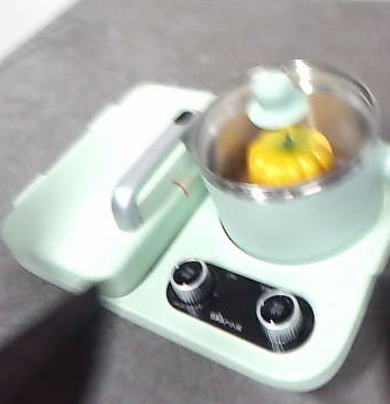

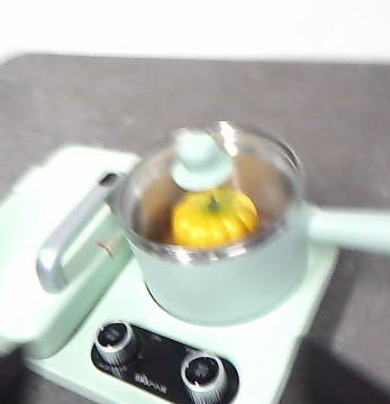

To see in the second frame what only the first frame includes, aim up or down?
down
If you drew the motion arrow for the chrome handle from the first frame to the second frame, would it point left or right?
left
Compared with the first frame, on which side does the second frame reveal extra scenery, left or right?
right
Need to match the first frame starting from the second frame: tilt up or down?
down
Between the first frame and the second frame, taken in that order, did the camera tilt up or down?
up
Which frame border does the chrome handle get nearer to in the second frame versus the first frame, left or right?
left
